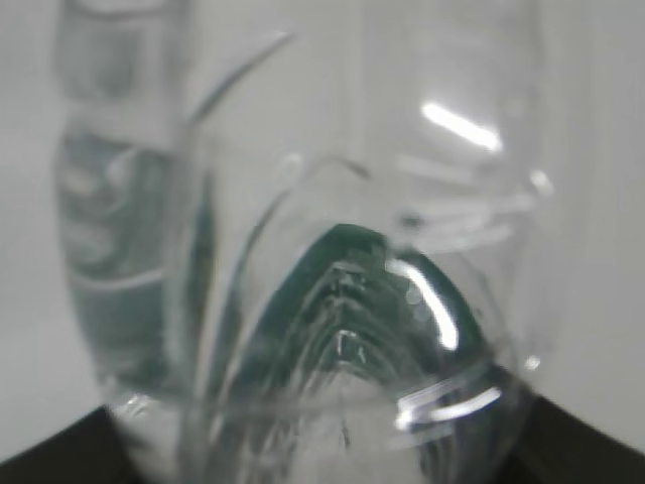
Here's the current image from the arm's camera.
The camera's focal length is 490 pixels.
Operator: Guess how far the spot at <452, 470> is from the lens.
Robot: 9.3 cm
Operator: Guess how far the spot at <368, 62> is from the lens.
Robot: 33.2 cm
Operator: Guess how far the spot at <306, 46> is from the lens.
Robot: 33.0 cm
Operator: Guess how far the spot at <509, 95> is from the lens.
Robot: 33.9 cm
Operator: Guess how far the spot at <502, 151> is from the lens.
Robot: 34.0 cm
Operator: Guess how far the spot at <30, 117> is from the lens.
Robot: 31.5 cm
